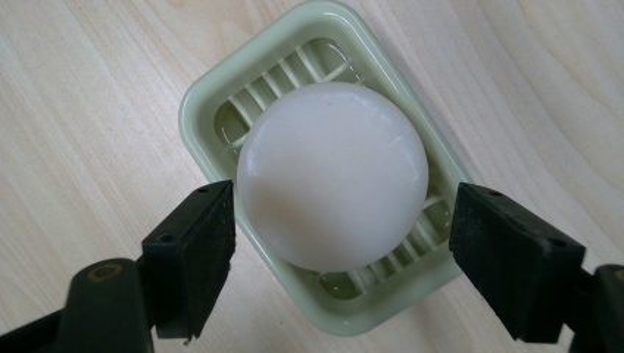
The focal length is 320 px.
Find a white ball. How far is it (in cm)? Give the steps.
Location: (331, 178)
Edges: (266, 110), (398, 242)
Size in pixels = sqrt((398 - 266)**2 + (242 - 110)**2) = 187 px
Physical size ~ 6.1 cm
Depth = focal length * physical size / size in pixels = 320 * 6.1 / 187 = 10.4 cm
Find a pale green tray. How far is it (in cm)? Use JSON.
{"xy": [320, 47], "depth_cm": 13.2}
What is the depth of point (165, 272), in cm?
6.5
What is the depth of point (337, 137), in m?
0.100
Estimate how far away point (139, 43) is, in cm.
15.5
